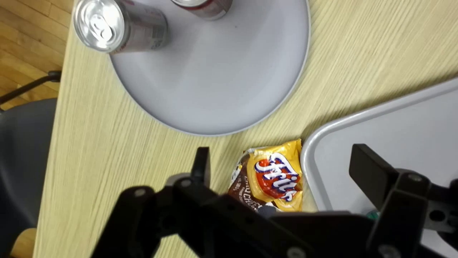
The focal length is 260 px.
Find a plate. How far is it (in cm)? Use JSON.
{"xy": [210, 83], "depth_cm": 36.2}
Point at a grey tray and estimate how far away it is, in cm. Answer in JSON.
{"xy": [406, 128], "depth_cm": 35.0}
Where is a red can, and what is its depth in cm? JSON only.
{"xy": [210, 10], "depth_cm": 28.2}
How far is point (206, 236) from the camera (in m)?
0.099
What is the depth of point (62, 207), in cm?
46.3
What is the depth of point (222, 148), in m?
0.392
